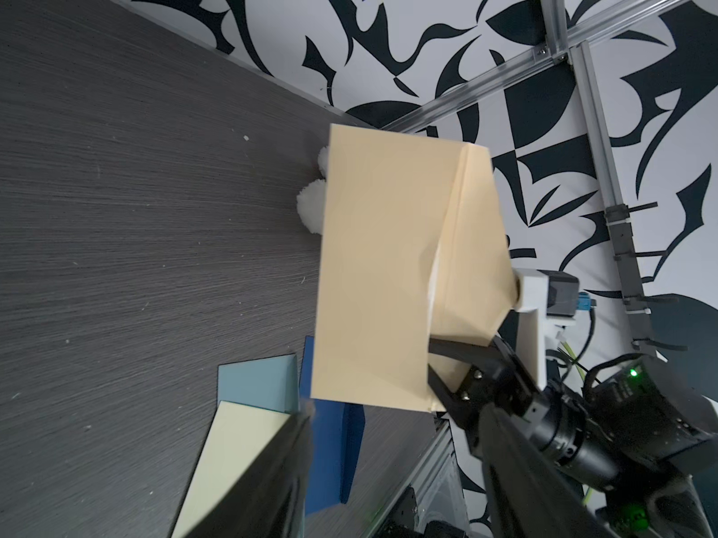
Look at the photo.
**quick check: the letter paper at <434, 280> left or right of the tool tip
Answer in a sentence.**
The letter paper at <434, 280> is positioned to the gripper's right.

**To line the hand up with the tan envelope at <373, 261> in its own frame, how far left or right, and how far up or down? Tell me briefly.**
It's 15mm to the left and 20mm down.

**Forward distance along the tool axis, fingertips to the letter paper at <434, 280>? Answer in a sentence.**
The along-axis distance from the fingertips to the letter paper at <434, 280> works out to 143mm.

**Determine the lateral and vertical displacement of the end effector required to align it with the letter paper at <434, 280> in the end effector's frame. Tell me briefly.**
It's 34mm to the right and 34mm down.

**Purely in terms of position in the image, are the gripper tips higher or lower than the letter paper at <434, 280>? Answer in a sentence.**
In the image, the gripper tips appear lower than the letter paper at <434, 280>.

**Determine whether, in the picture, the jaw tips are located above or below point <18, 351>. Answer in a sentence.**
The jaw tips appear below point <18, 351> in the picture.

